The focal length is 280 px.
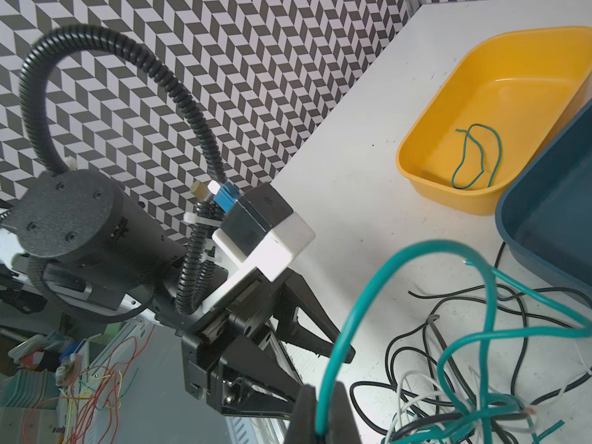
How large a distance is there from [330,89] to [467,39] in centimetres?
30.7

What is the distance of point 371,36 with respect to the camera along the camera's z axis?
0.732 meters

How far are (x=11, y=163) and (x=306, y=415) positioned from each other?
70.7cm

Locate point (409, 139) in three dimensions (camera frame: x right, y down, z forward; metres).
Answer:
(0.174, -0.117, 0.426)

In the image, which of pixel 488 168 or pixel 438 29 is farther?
pixel 438 29

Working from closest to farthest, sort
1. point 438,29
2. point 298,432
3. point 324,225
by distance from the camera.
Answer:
1. point 298,432
2. point 324,225
3. point 438,29

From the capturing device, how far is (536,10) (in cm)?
49.6

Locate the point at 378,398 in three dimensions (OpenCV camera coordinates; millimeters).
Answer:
(101, 202, 328)

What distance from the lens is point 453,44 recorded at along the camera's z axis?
0.585 m

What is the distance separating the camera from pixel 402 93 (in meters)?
0.600

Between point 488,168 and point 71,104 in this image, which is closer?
point 488,168

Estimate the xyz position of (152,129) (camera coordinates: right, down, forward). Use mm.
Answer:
(-297, -179, 610)

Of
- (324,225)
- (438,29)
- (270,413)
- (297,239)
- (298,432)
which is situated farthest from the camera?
(438,29)

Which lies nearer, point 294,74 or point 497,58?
point 497,58

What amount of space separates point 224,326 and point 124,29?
0.559 metres

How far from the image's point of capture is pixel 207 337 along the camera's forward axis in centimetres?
19.4

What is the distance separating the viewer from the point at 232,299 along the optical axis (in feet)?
0.624

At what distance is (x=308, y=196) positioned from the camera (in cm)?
60.7

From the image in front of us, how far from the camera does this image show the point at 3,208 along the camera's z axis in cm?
28.9

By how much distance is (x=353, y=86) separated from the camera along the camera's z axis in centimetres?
72.3

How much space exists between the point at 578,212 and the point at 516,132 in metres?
0.155

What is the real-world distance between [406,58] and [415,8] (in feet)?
0.604

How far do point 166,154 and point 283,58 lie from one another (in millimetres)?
334
